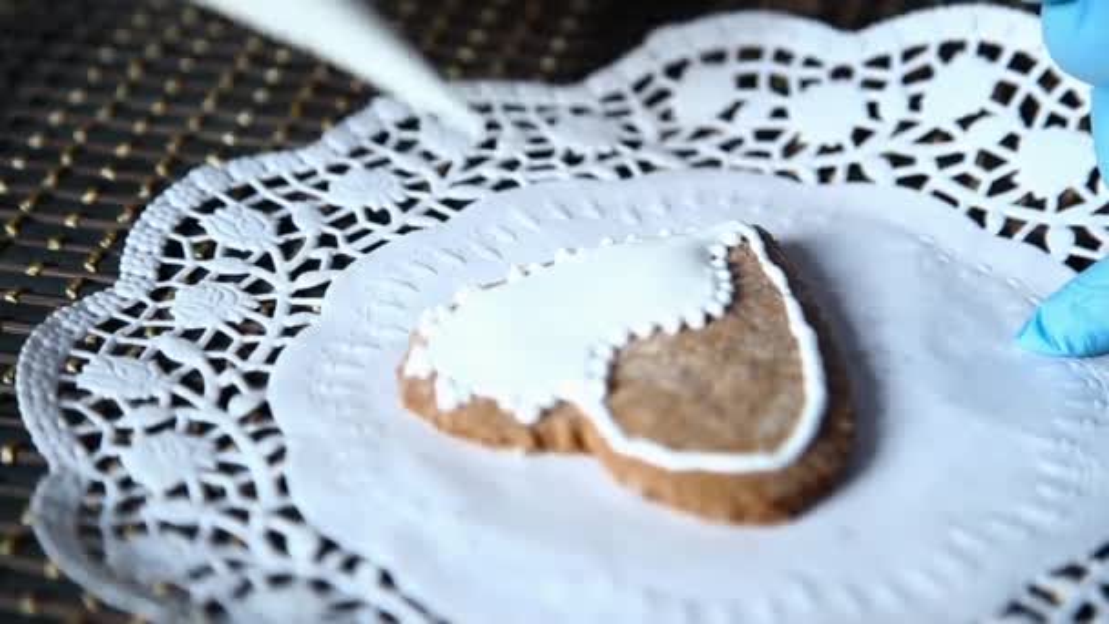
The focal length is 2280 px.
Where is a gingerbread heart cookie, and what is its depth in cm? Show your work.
Location: (652, 373)
Endpoints: (414, 336), (849, 402)
Span in pixels = √((849 − 414)² + (402 − 336)²) = 440 px
Physical span ≈ 7.0 cm
Depth = focal length × physical span / span in pixels = 2280 × 7.0 / 440 = 36.3 cm
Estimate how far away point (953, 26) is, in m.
0.456
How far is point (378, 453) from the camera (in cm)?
36.3
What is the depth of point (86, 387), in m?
0.377
